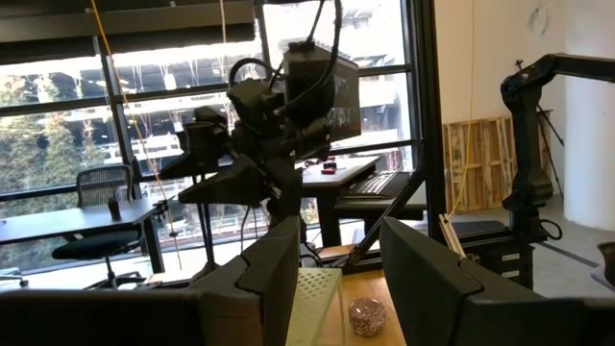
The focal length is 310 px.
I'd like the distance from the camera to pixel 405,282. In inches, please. It's roughly 3.3 inches from the lens.
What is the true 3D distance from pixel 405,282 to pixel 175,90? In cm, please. About 353.0 centimetres, straight-line.
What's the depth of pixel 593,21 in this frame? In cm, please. 281.9 centimetres.
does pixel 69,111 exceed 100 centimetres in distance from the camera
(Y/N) Y
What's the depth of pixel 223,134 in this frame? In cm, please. Looks like 36.5 centimetres.
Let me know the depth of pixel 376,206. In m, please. It's about 1.045 metres away.
